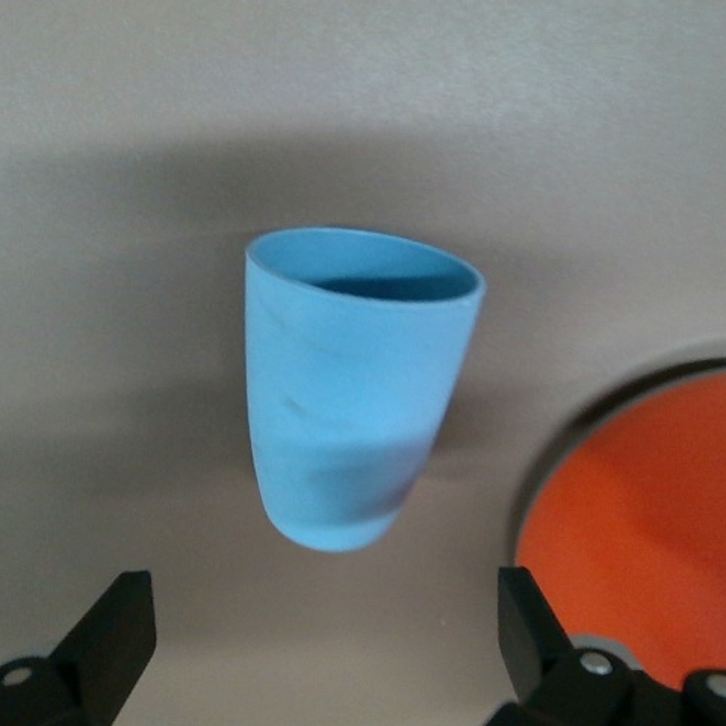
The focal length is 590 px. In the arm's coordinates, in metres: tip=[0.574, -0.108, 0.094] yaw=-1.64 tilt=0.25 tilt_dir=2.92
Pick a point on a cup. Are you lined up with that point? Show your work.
Cup: pixel (353, 386)
Spot straight below the gripper: (337, 494)
Offset right in the picture ≈ 0.006 m
Offset up in the picture ≈ 0.044 m
Picture right, in the arm's axes = (cos(yaw), sin(yaw)) = (cos(-1.64), sin(-1.64)) = (-0.069, -0.998)
Picture up, in the arm's axes = (-sin(yaw), cos(yaw)) = (0.998, -0.069)
Move = offset right * picture right + offset up * picture up = 0.006 * (-0.069, -0.998) + 0.044 * (0.998, -0.069) = (0.043, -0.009) m
Goal = tip + move = (0.574, -0.108) + (0.043, -0.009) = (0.617, -0.117) m
Distance to move = sqrt(0.043^2 + (-0.009)^2) = 0.044 m
Lined up (within 0.02 m)? 0.044 >= 0.02, so no
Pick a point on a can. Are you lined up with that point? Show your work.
Can: pixel (704, 507)
Spot straight below the gripper: (337, 494)
Offset right in the picture ≈ 0.113 m
Offset up in the picture ≈ 0.010 m, ignoring height (the point only appears below the landing spot because of the viewpoint)
Picture right, in the arm's axes = (cos(yaw), sin(yaw)) = (cos(-1.64), sin(-1.64)) = (-0.069, -0.998)
Picture up, in the arm's axes = (-sin(yaw), cos(yaw)) = (0.998, -0.069)
Move = offset right * picture right + offset up * picture up = 0.113 * (-0.069, -0.998) + 0.010 * (0.998, -0.069) = (0.002, -0.113) m
Goal = tip + move = (0.574, -0.108) + (0.002, -0.113) = (0.576, -0.221) m
Distance to move = sqrt(0.002^2 + (-0.113)^2) = 0.113 m
Lined up (within 0.02 m)? 0.113 >= 0.02, so no
